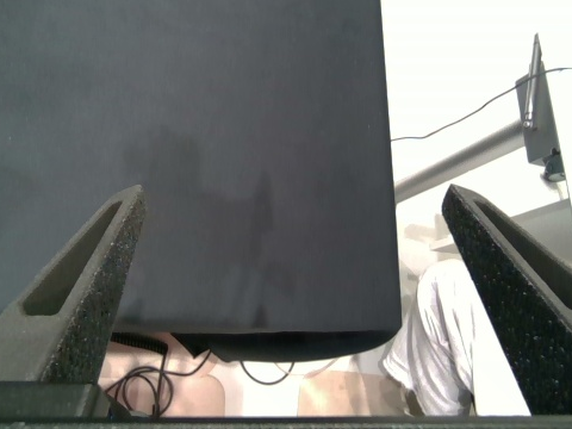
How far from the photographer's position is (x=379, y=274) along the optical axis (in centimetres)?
37.6

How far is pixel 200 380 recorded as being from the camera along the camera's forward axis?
99.9 centimetres

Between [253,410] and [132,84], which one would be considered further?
[253,410]

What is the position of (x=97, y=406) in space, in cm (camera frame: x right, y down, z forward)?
(-3.1, 3.2, 6.1)

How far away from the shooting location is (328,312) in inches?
13.74

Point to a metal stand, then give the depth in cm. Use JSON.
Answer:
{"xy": [534, 107], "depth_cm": 67.7}

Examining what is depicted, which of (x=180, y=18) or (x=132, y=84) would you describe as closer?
(x=132, y=84)

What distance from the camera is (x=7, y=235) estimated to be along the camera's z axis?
10.62 inches

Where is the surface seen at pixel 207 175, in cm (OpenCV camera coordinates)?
(-7.0, -3.4, 33.9)

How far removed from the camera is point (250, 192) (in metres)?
0.35

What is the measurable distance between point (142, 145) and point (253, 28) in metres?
0.18

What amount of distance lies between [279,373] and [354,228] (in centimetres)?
82.5

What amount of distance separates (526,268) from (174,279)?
0.26m

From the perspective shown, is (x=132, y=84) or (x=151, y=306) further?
(x=132, y=84)

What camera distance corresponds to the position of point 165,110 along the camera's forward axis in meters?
0.34

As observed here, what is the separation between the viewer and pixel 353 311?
0.36 metres

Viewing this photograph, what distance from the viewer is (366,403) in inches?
45.33

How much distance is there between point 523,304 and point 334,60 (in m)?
0.38
